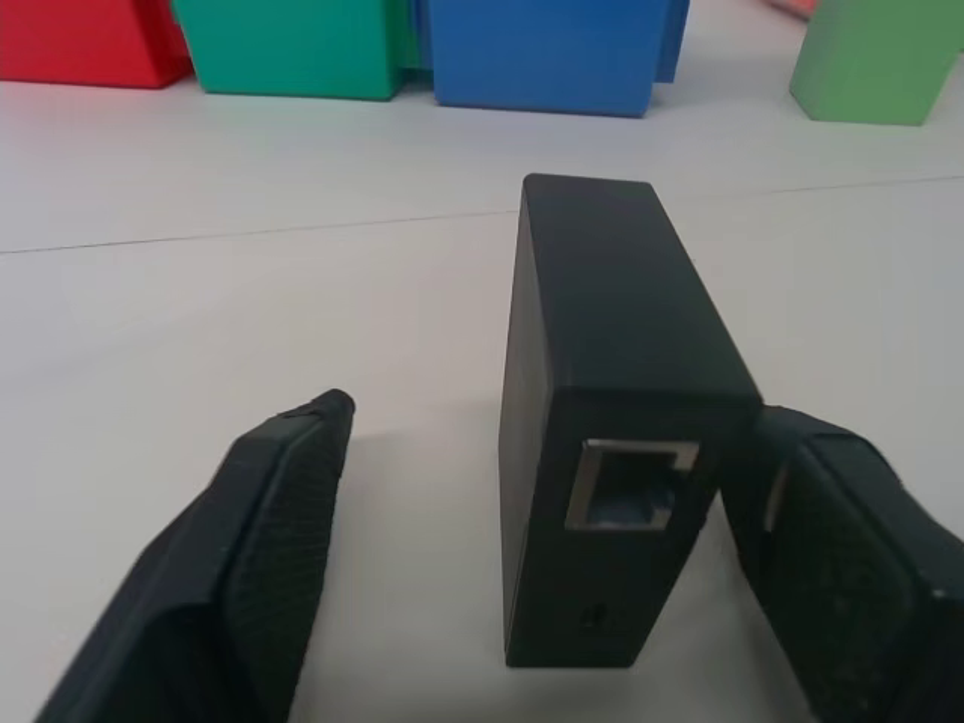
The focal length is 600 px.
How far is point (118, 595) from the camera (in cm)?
5.9
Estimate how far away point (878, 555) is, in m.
0.061
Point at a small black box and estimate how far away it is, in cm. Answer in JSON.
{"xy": [630, 390], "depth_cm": 6.1}
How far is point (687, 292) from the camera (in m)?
0.075
